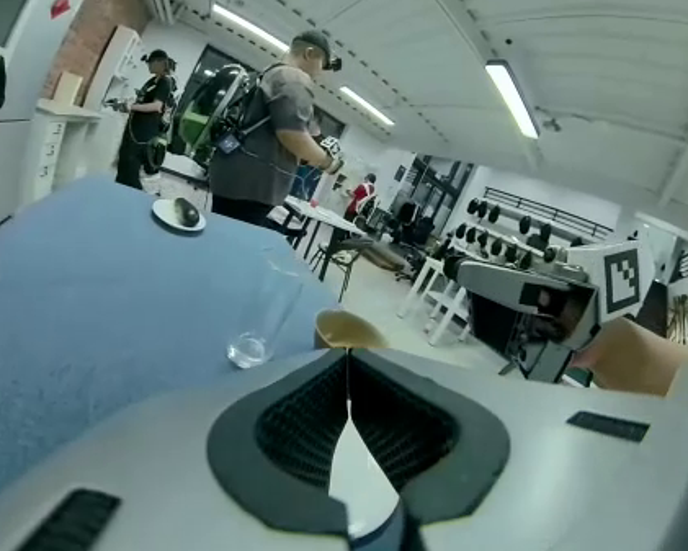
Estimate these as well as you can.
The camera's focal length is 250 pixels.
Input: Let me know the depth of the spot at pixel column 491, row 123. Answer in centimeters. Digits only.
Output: 280.3
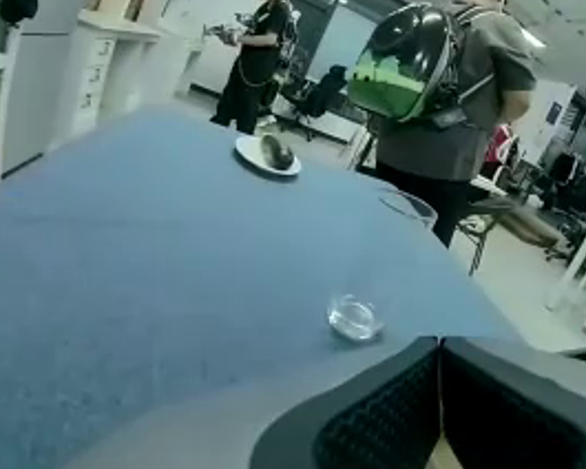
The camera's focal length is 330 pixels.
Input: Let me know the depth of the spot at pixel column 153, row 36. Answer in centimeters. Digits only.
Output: 276.5
